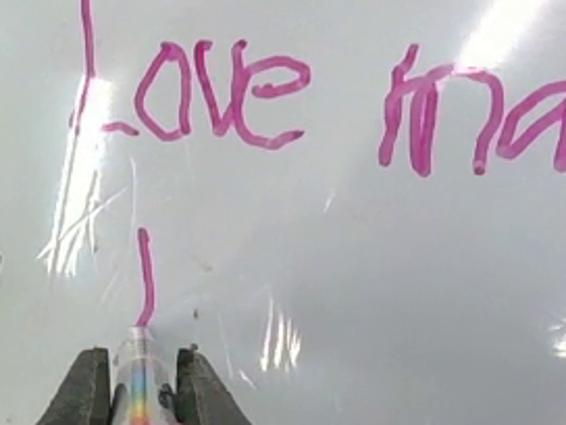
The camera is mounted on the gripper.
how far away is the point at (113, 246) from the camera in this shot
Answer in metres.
0.218

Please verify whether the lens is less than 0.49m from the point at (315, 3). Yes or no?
Yes.

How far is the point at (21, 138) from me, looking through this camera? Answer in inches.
8.7

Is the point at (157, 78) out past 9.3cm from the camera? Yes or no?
Yes.

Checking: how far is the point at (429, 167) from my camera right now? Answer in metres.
0.199

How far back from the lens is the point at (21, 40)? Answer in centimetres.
21.8

